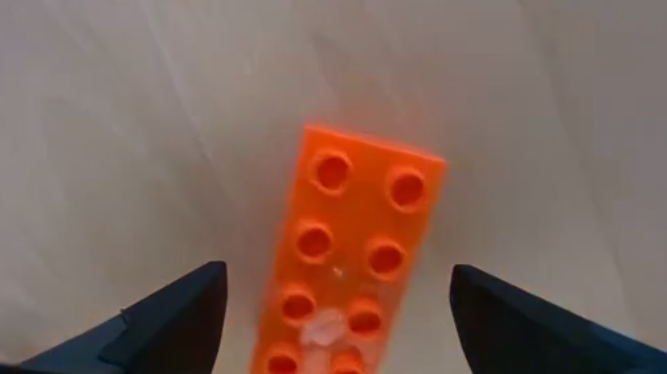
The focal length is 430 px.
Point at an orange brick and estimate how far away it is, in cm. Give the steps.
Location: (352, 258)
Endpoints: (276, 248), (407, 280)
Size in the image = √((407 - 276)² + (280 - 248)²) = 135 px
Physical size ≈ 3.4 cm
Distance from the camera = focal length × physical size / size in the image = 430 × 3.4 / 135 = 10.8 cm
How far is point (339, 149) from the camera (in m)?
0.101
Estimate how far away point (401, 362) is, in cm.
13.6
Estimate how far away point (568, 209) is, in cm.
12.3
